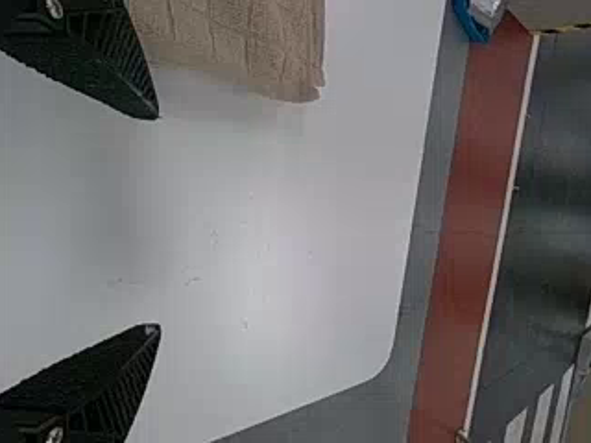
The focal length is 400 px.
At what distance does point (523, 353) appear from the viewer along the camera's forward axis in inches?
144.33

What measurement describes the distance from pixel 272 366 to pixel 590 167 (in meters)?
5.121

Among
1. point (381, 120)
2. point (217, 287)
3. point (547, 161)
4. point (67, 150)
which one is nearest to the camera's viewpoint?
point (67, 150)

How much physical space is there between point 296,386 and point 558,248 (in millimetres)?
4414

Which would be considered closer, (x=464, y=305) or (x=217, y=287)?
(x=217, y=287)

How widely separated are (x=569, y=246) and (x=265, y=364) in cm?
487.2

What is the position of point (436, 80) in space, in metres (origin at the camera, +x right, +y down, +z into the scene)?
(0.696, -0.696, 1.926)

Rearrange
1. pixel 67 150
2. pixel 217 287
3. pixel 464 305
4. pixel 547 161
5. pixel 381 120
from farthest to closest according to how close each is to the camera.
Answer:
pixel 547 161
pixel 464 305
pixel 381 120
pixel 217 287
pixel 67 150

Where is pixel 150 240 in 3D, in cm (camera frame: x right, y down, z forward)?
(-9.8, 1.3, 27.8)

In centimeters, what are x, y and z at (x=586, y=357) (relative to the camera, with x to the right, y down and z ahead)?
(409.6, 191.5, 536.4)

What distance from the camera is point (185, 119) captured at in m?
0.280

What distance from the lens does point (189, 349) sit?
31.0 centimetres

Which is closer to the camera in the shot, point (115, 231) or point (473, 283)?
point (115, 231)

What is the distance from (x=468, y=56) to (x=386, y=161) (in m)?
2.023

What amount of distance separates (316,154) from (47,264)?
8.68 inches

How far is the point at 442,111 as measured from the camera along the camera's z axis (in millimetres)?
1998

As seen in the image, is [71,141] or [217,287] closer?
[71,141]

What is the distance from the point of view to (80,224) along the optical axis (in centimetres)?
24.8

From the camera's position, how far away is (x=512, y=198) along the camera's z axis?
9.305 ft

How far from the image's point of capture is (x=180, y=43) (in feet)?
0.762

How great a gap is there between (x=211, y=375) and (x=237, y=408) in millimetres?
46

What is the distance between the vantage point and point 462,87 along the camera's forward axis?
2097mm

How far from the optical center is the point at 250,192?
12.76 inches
